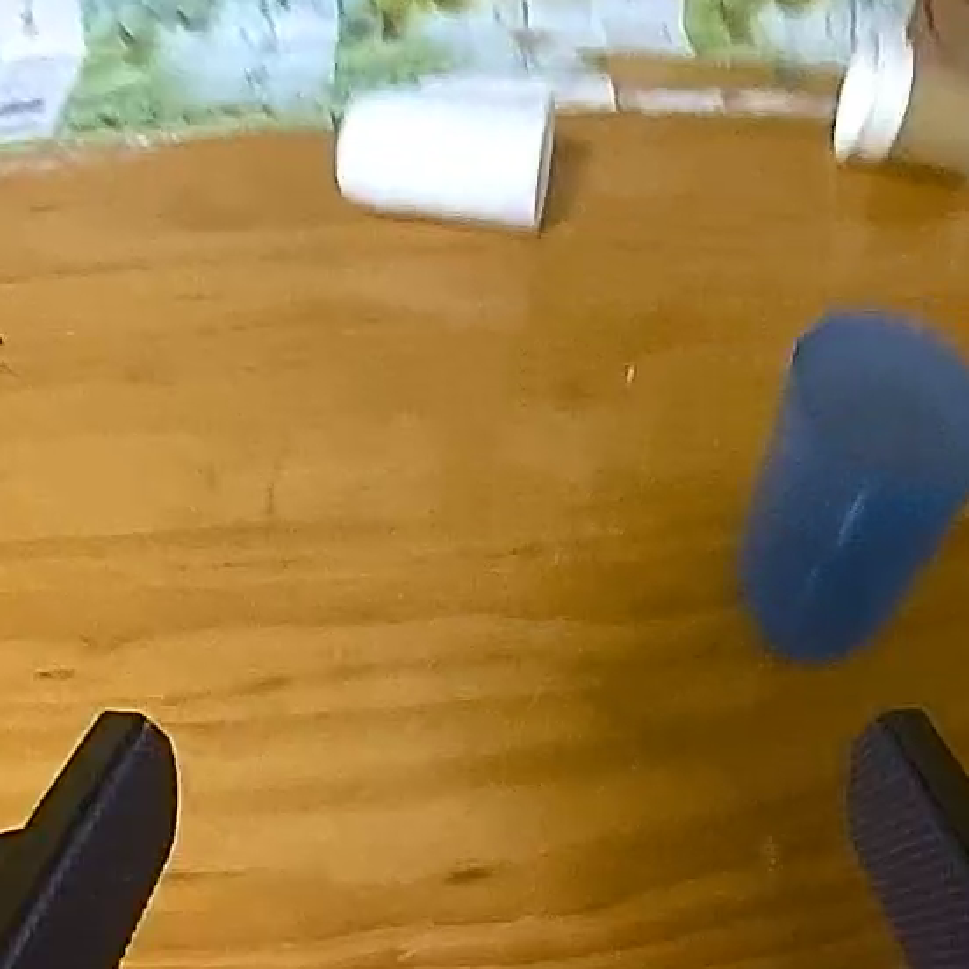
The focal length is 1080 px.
Seen from the camera, does the blue cup at pixel (859, 488) have to move closer or farther to get over to the white cup at pixel (446, 157)?
[1] farther
[2] closer
-> [1]
Which way should someone move the blue cup at pixel (859, 488) so it appears centred left-to-right in the photo, with the camera unchanged?
[1] right
[2] left
-> [2]
Quick one: in the image, is the brown paper cup at pixel (931, 123) right of the white cup at pixel (446, 157) or left of it?
[1] right
[2] left
-> [1]
Relative to the photo, should the white cup at pixel (446, 157) be pushed down or up so it arrives at the blue cup at pixel (859, 488)?
[1] up
[2] down
-> [2]
To head to the brown paper cup at pixel (931, 123), should the blue cup at pixel (859, 488) move down or up in the image?
[1] up
[2] down
-> [1]
The blue cup at pixel (859, 488) is the target. Does the brown paper cup at pixel (931, 123) need to go farther from the camera or closer to it to reach it? Select one.
[1] closer
[2] farther
-> [1]
